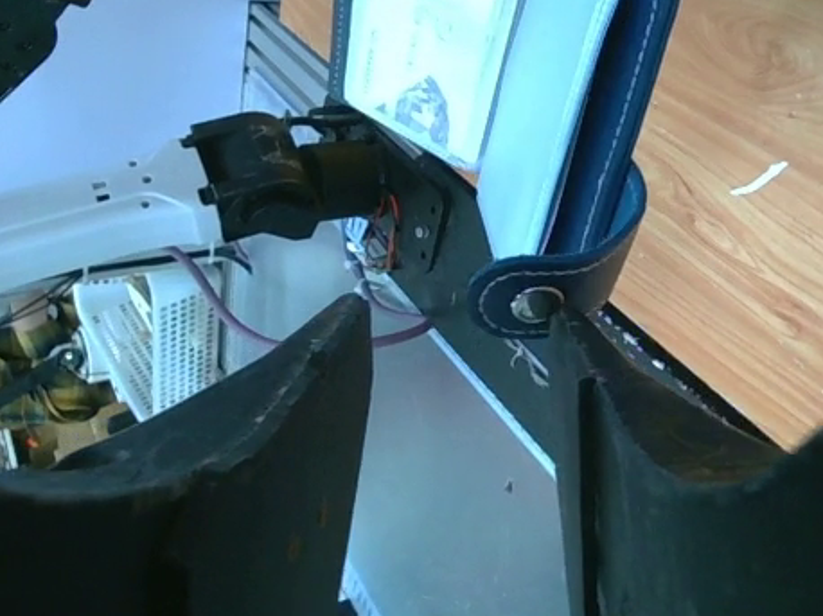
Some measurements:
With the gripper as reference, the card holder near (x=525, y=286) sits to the right.
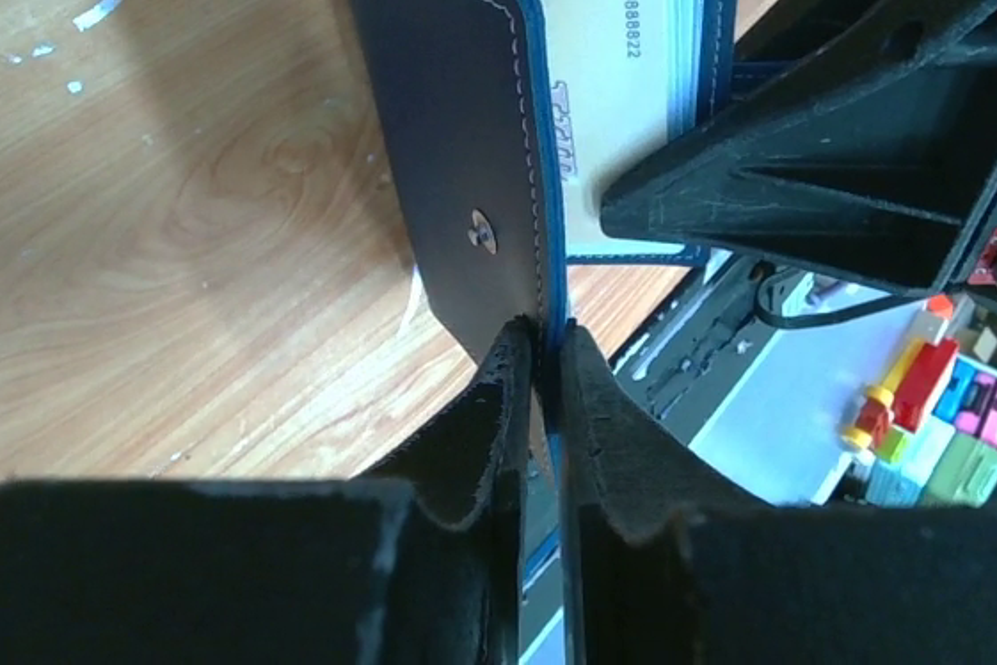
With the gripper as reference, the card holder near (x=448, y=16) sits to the left.
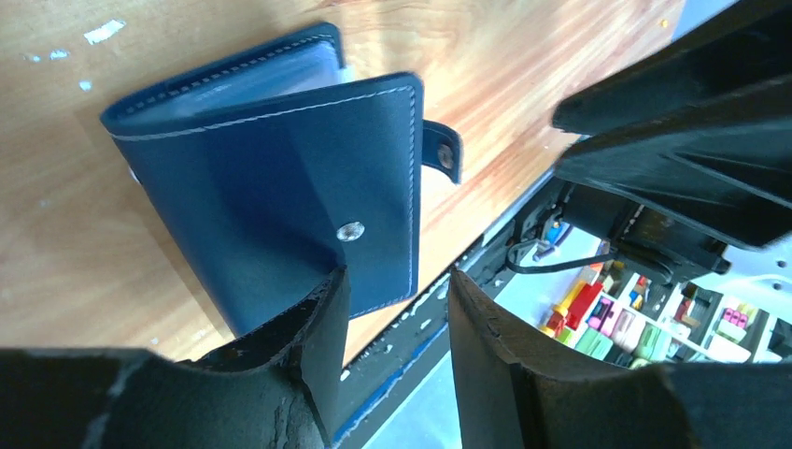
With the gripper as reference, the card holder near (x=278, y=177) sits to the left.
